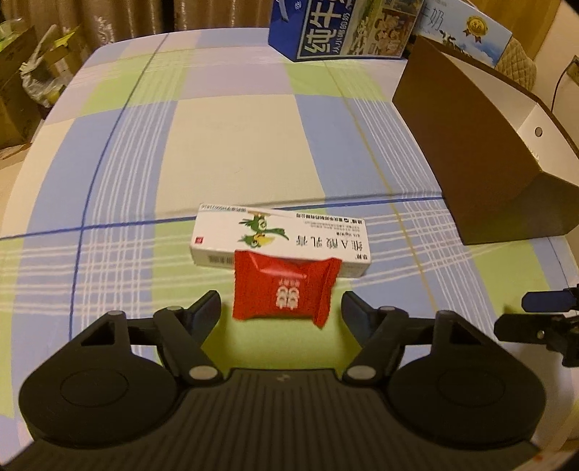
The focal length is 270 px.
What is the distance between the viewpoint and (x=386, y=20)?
35.3 centimetres

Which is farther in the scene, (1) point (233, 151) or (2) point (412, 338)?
(1) point (233, 151)

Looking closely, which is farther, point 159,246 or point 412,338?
point 159,246

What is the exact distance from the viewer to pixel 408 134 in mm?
310

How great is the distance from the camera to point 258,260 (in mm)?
169

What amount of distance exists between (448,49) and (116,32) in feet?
5.010

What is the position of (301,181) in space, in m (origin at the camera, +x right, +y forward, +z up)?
(0.016, 0.241, 0.044)

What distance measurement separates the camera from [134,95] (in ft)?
0.931

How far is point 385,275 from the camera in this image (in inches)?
8.08

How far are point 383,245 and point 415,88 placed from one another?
22.4 centimetres

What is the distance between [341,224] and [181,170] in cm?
14.9

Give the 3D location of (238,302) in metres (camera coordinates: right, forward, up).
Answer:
(-0.029, 0.169, -0.047)

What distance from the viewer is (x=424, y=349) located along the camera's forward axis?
0.583ft

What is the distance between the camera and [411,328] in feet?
0.267

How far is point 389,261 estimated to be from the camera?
0.697 feet

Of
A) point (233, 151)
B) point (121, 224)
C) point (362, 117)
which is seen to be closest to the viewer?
point (121, 224)

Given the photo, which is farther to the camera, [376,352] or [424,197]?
[424,197]

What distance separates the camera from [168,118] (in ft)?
0.869

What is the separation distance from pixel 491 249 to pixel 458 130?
0.134 m

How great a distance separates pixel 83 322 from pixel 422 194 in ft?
1.085

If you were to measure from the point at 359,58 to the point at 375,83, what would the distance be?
0.311ft

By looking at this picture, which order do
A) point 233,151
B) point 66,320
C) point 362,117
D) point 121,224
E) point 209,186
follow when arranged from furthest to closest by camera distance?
1. point 362,117
2. point 233,151
3. point 209,186
4. point 121,224
5. point 66,320

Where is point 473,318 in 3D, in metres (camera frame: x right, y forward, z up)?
(0.173, 0.191, -0.080)
